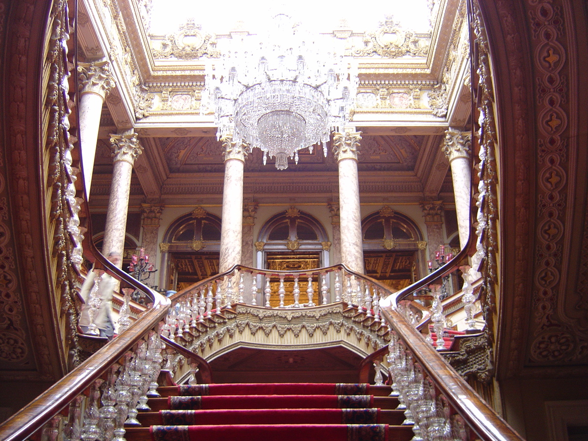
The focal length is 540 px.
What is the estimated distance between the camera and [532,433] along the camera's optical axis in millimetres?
4324

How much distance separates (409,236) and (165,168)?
6616 mm

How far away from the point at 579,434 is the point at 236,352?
15.5 ft

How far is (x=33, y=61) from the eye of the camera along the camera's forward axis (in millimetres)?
3623

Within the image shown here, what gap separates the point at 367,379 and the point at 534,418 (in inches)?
58.4

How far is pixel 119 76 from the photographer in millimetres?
10016

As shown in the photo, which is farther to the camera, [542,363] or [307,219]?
[307,219]

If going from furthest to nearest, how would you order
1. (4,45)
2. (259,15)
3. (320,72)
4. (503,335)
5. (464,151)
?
(259,15) > (464,151) > (320,72) > (503,335) > (4,45)

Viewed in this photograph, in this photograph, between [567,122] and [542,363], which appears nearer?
[567,122]

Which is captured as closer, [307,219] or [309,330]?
[309,330]

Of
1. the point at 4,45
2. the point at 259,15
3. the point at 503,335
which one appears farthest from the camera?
the point at 259,15

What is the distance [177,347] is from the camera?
4836 mm

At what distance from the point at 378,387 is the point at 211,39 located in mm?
9875

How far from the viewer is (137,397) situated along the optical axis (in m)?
3.68

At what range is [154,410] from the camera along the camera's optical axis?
4000mm

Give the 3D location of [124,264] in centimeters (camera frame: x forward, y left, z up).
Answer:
(1368, 433, -112)

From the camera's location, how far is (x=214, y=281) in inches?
321

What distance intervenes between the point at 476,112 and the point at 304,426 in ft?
8.96

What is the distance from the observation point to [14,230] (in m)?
3.91

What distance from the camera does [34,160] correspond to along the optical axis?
3779mm

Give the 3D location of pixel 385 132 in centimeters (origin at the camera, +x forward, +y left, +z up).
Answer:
(1134, -194, 186)

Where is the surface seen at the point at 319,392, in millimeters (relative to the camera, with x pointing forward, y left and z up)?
(4348, -208, -1396)

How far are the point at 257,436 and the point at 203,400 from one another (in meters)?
0.75
